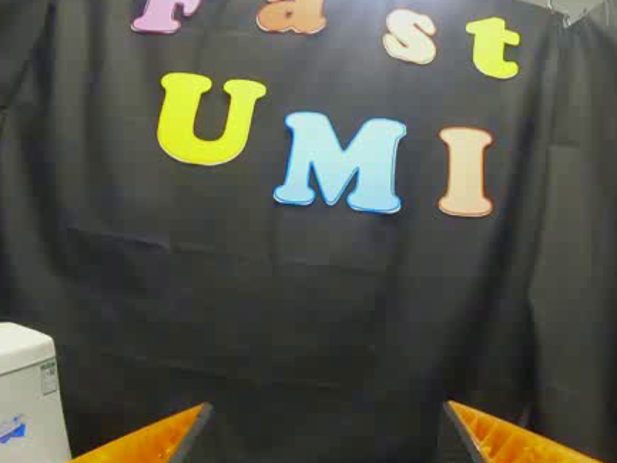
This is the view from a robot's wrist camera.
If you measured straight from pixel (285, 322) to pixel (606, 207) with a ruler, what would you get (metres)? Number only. 0.907
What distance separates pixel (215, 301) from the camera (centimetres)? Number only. 124.5
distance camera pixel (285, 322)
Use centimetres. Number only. 124.3
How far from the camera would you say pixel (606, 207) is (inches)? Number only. 38.9
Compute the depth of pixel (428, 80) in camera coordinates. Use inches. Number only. 52.5
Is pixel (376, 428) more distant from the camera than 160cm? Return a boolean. false
